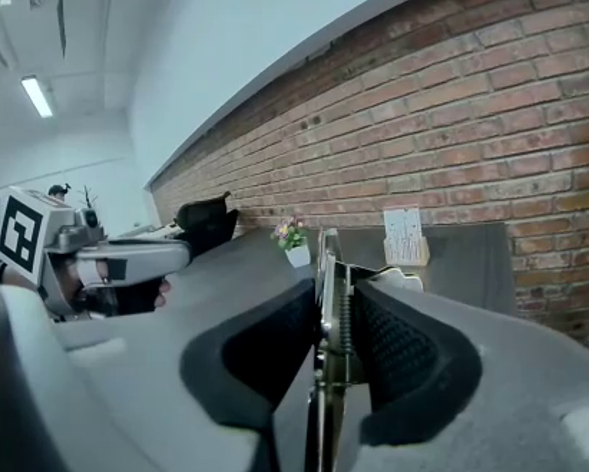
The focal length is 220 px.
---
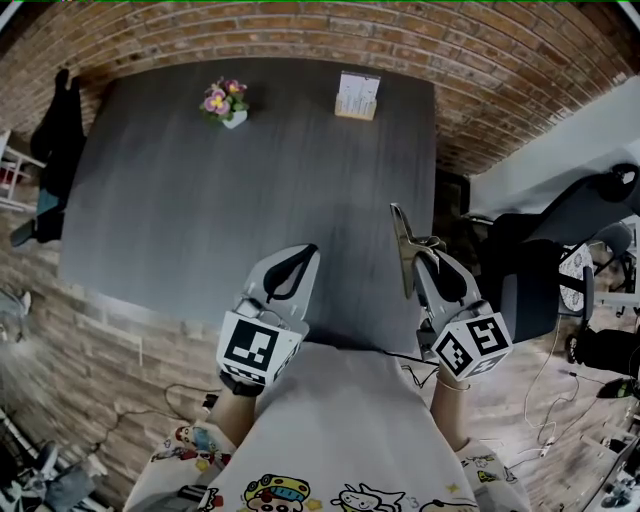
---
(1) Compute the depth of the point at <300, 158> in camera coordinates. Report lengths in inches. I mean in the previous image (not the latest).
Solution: 34in
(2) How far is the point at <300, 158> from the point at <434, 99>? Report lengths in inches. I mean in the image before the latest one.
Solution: 22in
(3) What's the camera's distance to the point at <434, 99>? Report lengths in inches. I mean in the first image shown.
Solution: 16in
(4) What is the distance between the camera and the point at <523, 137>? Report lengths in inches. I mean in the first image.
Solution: 12in
